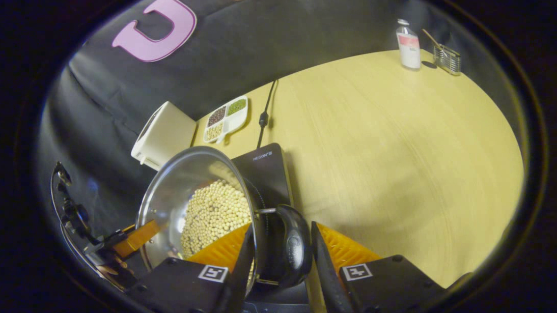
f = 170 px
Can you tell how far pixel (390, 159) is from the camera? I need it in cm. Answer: 16.0 cm
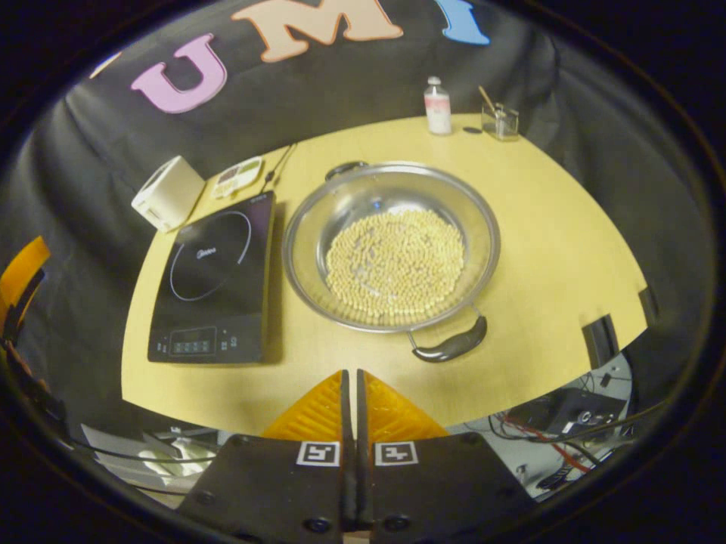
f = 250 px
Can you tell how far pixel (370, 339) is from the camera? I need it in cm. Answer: 28.9 cm
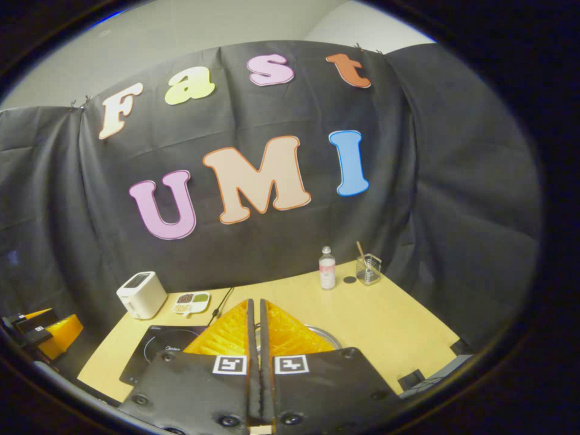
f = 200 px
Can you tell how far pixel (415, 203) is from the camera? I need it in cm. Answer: 90.1 cm
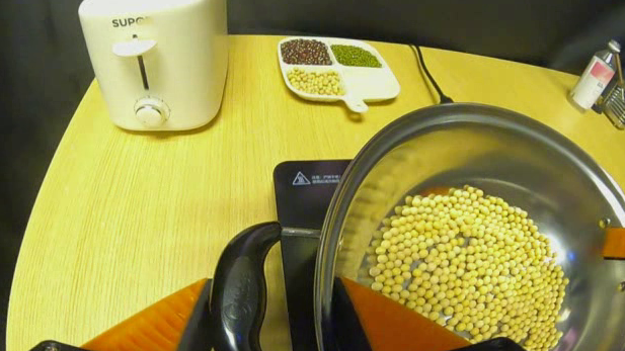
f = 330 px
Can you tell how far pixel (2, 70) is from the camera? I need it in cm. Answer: 31.1 cm
